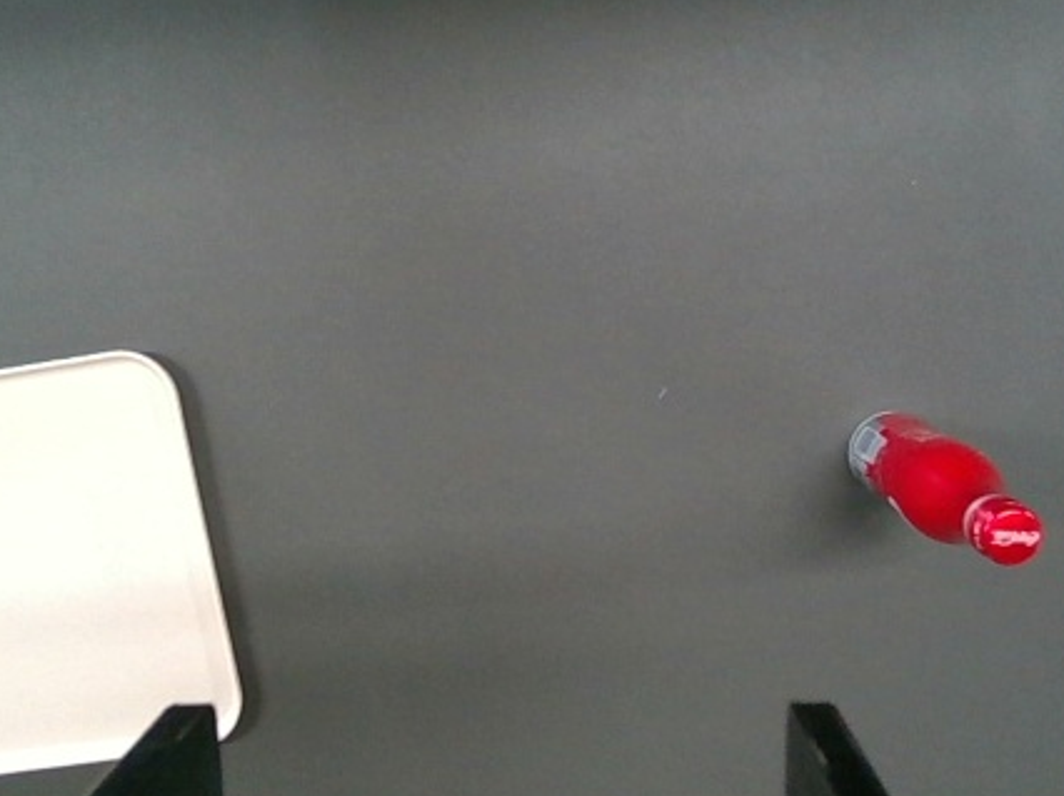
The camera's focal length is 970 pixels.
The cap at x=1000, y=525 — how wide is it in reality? 33 mm
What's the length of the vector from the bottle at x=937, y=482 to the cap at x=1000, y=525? 51 mm
